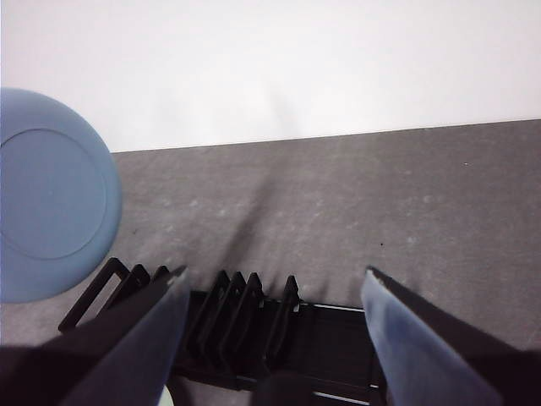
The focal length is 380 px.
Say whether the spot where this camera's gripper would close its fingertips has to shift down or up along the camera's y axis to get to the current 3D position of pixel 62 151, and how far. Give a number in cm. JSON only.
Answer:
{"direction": "up", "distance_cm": 6.8}

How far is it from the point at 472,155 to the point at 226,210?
0.430 metres

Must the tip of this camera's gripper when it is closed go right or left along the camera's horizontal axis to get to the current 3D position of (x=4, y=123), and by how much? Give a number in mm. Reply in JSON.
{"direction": "left", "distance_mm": 205}

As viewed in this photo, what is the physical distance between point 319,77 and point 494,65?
29.2cm

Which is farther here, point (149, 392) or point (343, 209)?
point (343, 209)

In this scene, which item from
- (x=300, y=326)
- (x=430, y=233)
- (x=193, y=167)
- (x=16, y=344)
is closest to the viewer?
(x=300, y=326)

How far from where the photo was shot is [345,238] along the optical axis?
0.571 m

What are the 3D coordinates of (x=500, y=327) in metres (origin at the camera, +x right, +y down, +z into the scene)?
(0.240, 0.136, 0.412)

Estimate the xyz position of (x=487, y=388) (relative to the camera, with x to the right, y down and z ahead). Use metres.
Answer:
(0.038, 0.034, 0.069)

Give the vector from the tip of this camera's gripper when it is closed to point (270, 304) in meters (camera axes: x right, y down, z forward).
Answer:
(-0.009, 0.108, 0.360)

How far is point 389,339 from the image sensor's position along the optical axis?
10.9 cm

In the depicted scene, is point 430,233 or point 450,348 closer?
point 450,348

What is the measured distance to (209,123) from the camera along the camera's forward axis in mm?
878

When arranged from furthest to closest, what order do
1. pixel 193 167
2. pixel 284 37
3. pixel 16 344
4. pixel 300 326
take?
pixel 193 167 > pixel 284 37 > pixel 16 344 > pixel 300 326

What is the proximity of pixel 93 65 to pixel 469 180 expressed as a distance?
810mm

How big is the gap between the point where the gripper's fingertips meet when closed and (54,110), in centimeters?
29.1

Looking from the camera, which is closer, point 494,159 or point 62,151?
point 62,151

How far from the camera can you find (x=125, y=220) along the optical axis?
2.532 ft

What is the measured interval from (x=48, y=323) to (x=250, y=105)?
0.544 meters

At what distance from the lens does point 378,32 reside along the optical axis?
2.110 ft

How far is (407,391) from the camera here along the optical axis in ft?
0.328

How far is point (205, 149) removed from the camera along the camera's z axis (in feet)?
2.973

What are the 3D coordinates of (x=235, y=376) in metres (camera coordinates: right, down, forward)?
(-0.047, 0.195, 0.426)

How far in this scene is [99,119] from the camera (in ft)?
3.198

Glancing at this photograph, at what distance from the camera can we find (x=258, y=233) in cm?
63.4

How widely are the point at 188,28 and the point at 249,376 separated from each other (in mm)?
631

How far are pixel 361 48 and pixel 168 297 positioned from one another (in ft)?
2.162
